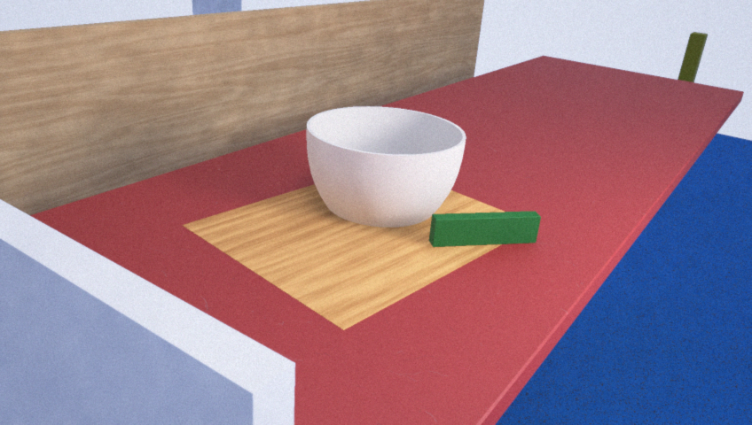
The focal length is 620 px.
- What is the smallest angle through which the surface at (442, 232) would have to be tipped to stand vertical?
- 0°
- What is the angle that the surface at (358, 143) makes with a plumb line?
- 13°
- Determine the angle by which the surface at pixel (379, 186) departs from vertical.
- 8°
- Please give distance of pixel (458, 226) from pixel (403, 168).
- 9.4 centimetres
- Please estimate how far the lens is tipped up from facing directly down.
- 65°
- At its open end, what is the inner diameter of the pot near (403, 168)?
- 19.3 centimetres
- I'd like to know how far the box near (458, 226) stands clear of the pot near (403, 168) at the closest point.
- 2.5 centimetres
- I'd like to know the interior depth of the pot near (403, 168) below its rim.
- 9.6 centimetres
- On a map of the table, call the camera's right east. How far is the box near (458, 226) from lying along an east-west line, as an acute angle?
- 13°
